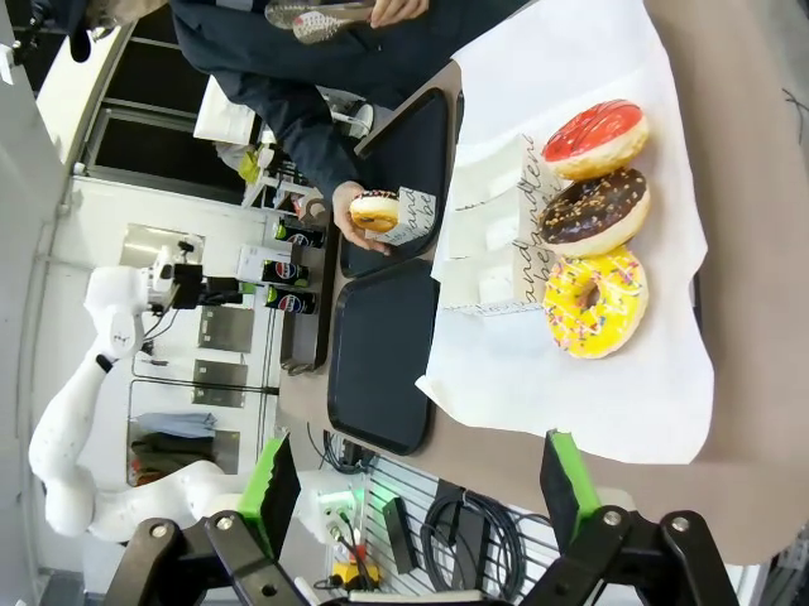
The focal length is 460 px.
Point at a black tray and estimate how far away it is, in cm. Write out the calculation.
Location: (386, 308)
Edge pixels: (378, 446), (386, 269)
Size in pixels = sqrt((386 - 378)^2 + (446 - 269)^2) = 177 px
True size ≈ 25.4 cm
Depth = focal length * true size / size in pixels = 460 * 25.4 / 177 = 66.0 cm
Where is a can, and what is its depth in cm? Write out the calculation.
Location: (279, 272)
Edge pixels: (263, 270), (308, 277)
Size in pixels = sqrt((308 - 263)^2 + (277 - 270)^2) = 46 px
True size ≈ 9.4 cm
Depth = focal length * true size / size in pixels = 460 * 9.4 / 46 = 94.0 cm
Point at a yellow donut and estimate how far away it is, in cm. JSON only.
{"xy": [588, 328], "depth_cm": 32.1}
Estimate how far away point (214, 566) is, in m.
0.085
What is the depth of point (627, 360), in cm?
30.9
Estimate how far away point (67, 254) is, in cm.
305.4
